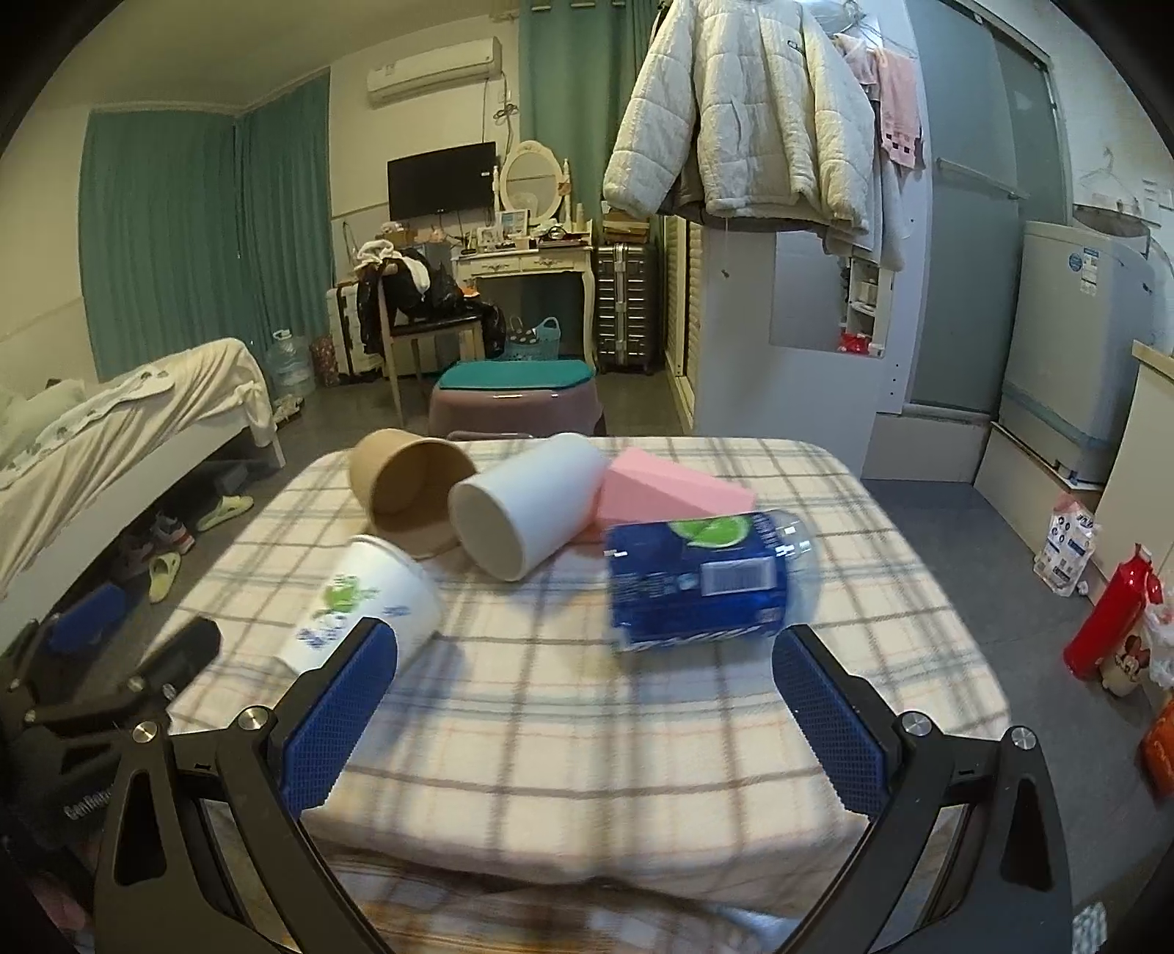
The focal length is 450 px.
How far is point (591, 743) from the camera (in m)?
0.189
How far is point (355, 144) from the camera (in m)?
2.084
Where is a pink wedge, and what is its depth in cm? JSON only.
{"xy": [668, 492], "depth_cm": 27.9}
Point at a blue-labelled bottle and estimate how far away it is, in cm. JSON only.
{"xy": [698, 580], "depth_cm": 20.4}
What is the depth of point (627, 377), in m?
2.354
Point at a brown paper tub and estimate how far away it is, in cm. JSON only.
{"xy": [412, 485], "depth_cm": 33.8}
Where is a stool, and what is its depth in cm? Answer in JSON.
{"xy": [514, 401], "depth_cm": 76.7}
